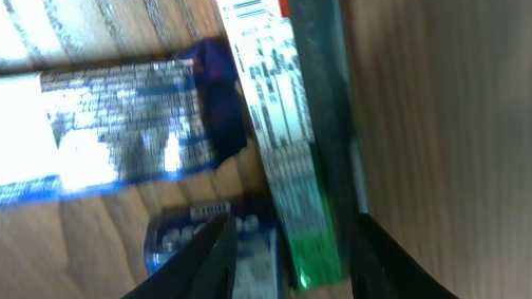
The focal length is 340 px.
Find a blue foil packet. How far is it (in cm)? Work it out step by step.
Position in the image: (63, 134)
Edge pixels: (81, 71), (101, 190)
Size in the image = √((101 - 81)² + (190 - 71)²) = 121 px
Actual size ≈ 3.1 cm
Depth = focal length · actual size / size in the image = 340 · 3.1 / 121 = 8.7 cm
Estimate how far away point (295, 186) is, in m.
0.10
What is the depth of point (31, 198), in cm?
8.5
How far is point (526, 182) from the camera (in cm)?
15.6
